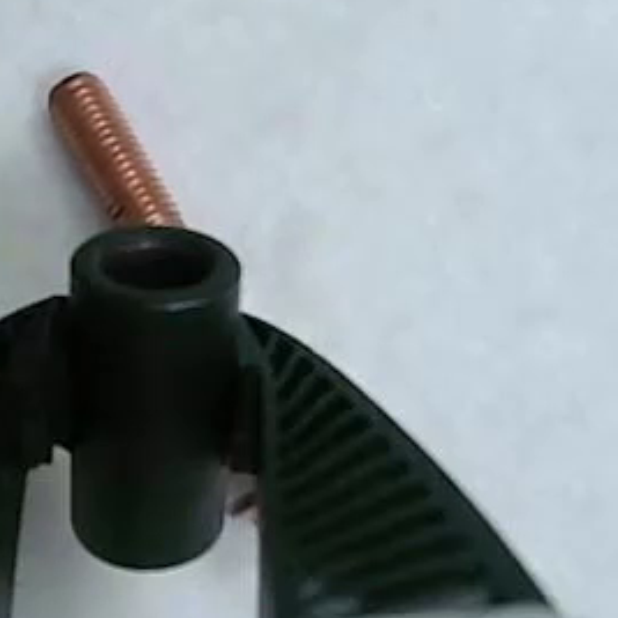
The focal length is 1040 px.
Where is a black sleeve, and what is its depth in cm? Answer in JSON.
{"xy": [156, 480], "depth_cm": 12.4}
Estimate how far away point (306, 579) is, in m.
0.086
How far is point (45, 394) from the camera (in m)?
0.120
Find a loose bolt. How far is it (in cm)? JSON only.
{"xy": [114, 146], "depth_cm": 15.5}
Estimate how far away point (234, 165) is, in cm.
16.3
